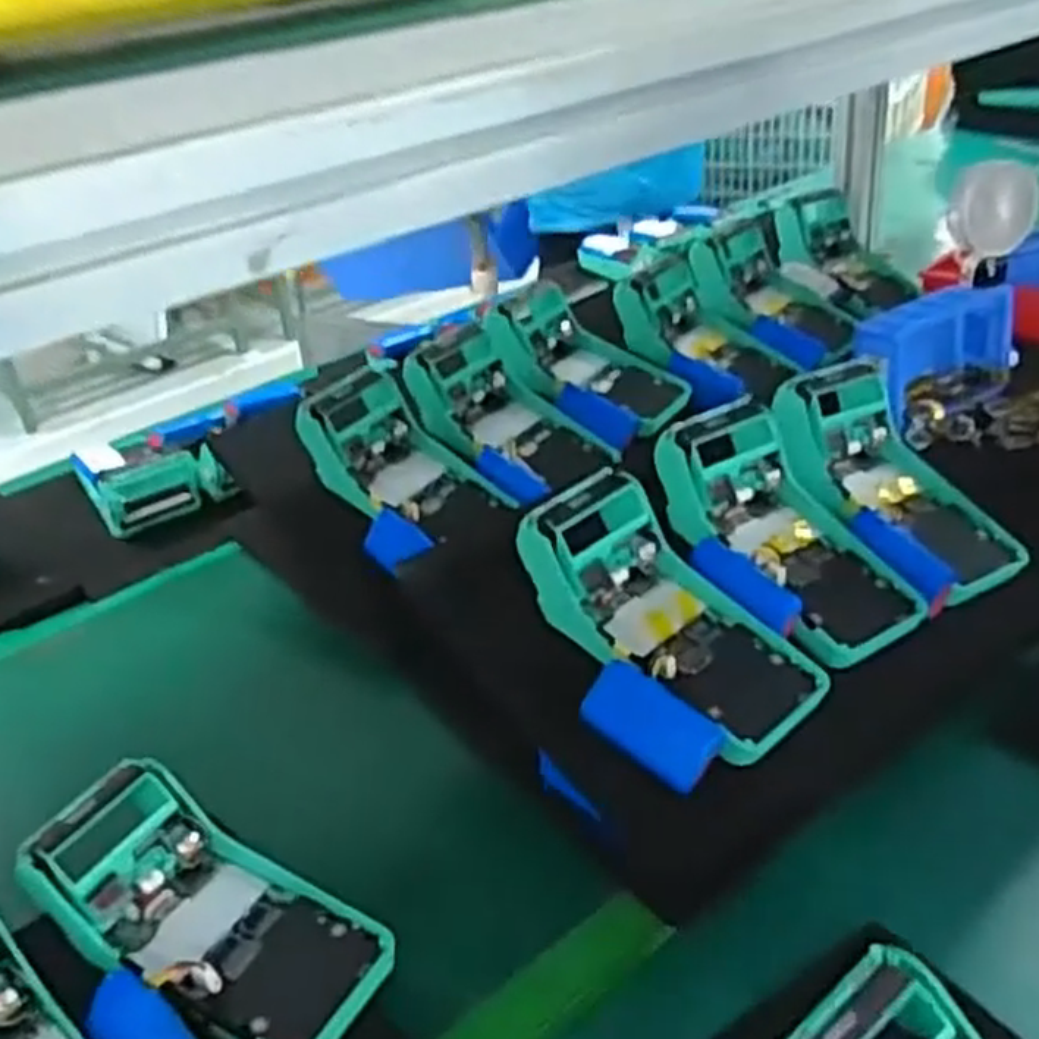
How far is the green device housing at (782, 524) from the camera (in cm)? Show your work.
Edges: (674, 423), (865, 659)
Physical span ≈ 18.2 cm
Span in the image = √((865 − 674)² + (659 − 423)²) = 304 px
Focal length ≈ 1020 px
Distance = focal length × physical span / span in the image = 1020 × 18.2 / 304 = 61.1 cm
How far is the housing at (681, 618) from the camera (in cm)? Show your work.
Edges: (542, 502), (779, 741)
Physical span ≈ 18.2 cm
Span in the image = √((779 − 542)² + (741 − 502)²) = 337 px
Distance = focal length × physical span / span in the image = 1020 × 18.2 / 337 = 55.1 cm
